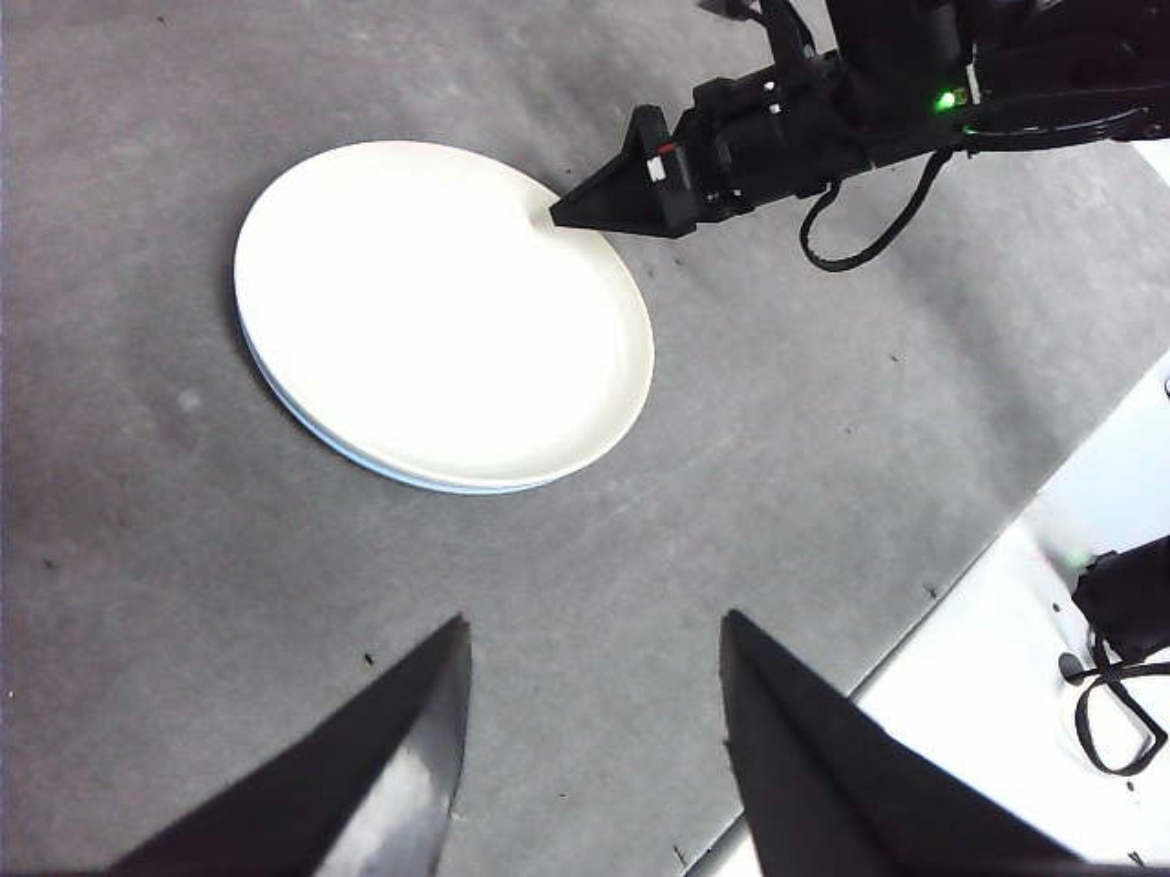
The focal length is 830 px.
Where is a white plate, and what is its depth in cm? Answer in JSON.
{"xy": [461, 338], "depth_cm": 41.8}
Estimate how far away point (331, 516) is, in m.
0.363
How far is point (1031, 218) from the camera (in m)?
0.714
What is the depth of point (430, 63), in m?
0.506
